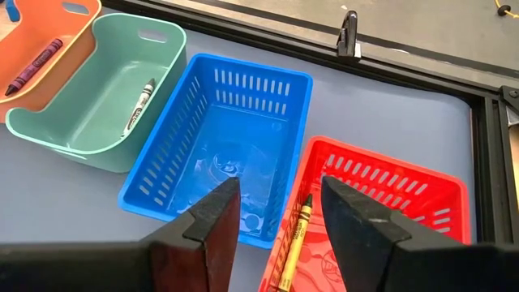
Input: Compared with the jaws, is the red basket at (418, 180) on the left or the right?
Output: From what I can see, right.
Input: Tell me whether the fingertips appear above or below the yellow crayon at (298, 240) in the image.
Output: The fingertips appear above the yellow crayon at (298, 240) in the image.
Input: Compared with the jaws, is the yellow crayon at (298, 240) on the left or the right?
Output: From what I can see, right.
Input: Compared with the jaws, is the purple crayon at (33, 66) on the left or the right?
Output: From what I can see, left.
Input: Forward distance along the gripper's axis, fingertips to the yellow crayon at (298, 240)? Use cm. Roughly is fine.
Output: 7 cm along the approach axis.
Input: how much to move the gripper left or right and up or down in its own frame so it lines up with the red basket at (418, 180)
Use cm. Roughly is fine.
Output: The gripper should go 11 cm to the right and 4 cm down.
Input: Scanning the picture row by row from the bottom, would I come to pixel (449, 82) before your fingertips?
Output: No.
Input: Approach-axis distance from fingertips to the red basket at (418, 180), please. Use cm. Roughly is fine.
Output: 8 cm.
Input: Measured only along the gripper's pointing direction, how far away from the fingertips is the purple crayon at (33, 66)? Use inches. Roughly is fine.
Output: 8 in along the approach axis.
